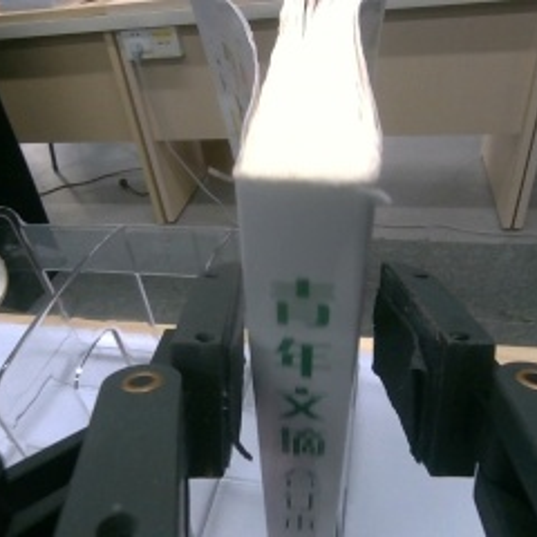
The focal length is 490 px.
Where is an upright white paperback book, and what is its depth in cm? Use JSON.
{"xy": [307, 334], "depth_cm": 6.3}
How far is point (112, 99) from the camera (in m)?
1.55
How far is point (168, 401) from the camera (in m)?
0.06
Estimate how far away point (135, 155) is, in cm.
230.9
